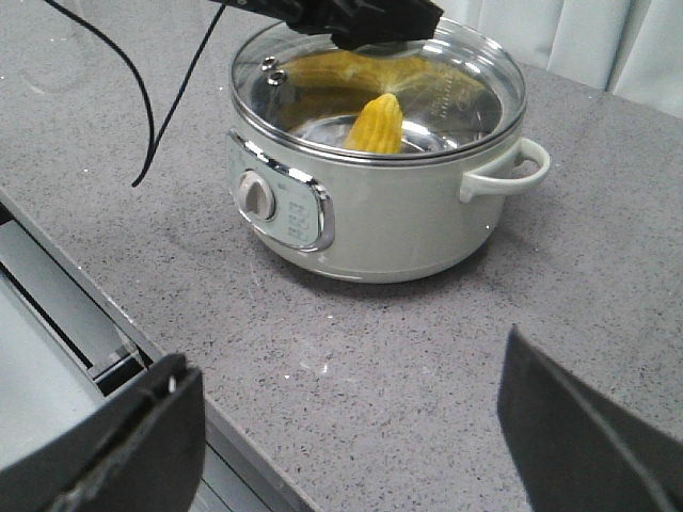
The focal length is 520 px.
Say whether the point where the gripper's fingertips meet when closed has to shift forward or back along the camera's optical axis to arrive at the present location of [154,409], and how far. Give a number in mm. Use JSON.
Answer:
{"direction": "back", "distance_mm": 25}

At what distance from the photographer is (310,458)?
0.343 metres

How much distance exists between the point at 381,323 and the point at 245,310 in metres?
0.111

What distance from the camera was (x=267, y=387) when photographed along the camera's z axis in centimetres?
37.8

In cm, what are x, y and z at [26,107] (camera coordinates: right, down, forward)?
(-38.3, -16.7, 65.1)

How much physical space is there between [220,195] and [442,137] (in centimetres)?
22.8

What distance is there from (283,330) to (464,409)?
0.483ft

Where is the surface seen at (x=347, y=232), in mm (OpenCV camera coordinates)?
(7, -8, 377)

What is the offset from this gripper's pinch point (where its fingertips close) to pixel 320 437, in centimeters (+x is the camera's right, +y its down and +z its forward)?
(-1.5, 9.8, 23.6)

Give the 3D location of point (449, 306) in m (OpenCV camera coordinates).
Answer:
(0.092, 0.052, 0.435)

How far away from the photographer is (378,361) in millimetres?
396

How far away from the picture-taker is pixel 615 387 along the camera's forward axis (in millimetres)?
383

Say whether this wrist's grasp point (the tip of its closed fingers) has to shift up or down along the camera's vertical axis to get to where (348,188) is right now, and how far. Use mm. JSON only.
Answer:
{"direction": "up", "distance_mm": 69}

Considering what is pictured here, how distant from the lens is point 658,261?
0.477m

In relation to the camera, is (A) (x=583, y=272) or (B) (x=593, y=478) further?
(A) (x=583, y=272)

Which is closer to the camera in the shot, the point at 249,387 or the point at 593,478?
the point at 593,478

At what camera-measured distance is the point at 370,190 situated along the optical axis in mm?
352

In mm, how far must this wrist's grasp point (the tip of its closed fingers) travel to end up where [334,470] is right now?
248

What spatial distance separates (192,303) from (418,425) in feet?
0.668

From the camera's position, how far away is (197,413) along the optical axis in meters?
0.112

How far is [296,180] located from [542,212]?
0.929ft

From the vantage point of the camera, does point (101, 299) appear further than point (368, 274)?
Yes

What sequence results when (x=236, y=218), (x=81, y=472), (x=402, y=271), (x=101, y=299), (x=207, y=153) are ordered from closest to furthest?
(x=81, y=472) → (x=402, y=271) → (x=101, y=299) → (x=236, y=218) → (x=207, y=153)

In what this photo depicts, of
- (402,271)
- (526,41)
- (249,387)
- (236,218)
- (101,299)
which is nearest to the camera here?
(249,387)

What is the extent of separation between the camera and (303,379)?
384mm

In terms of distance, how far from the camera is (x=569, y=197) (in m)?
0.541

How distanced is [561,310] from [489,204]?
115 mm
